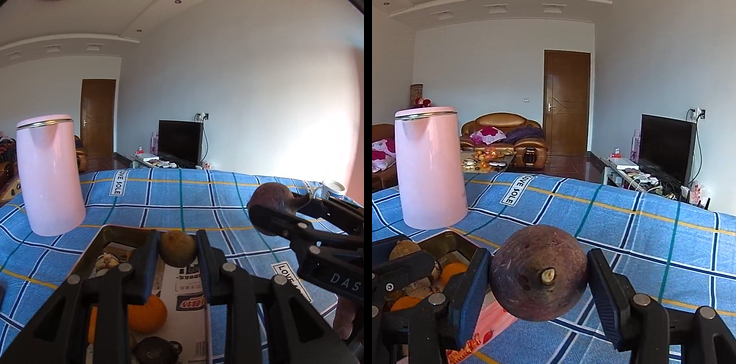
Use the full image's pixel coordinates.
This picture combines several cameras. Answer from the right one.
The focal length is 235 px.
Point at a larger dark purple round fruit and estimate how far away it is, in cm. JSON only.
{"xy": [539, 273], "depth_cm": 9.5}
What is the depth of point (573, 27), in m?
3.65
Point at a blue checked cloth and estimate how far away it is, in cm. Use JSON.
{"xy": [668, 236], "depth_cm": 33.0}
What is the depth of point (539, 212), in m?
0.43
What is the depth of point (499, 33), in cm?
361.3
